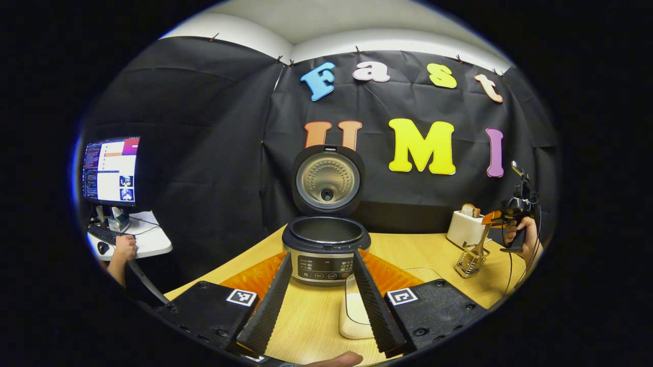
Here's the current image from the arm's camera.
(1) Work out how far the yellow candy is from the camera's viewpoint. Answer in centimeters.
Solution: Yellow candy not visible.
(2) What's the camera depth reading for the point at [366, 80]? Answer in centimeters.
Solution: 71.3
(3) Point to the lid-up rice cooker, then give the depth in centimeters.
Solution: [325, 250], 28.9 cm
(4) What is the depth value of the point at [277, 250]? Answer in centimeters.
Solution: 49.6
